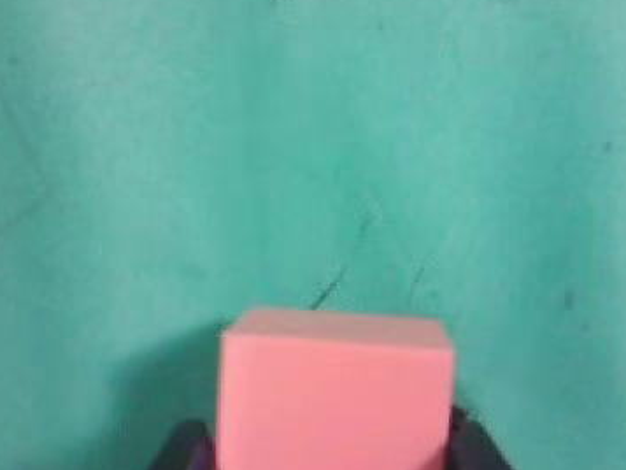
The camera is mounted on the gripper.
Prompt: Which is more close to camera, point (435, 299) or point (383, 386)? Tell me briefly.
Response: Point (383, 386).

Prompt: Determine whether point (284, 393) is positioned at a distance of less than 61 millimeters from the camera. Write 1 for yes and 0 for no.
Response: 0

Prompt: Calculate the distance from point (395, 435) to the cube block near (332, 449). Tell me briefly.
Response: Estimated: 8 millimeters.

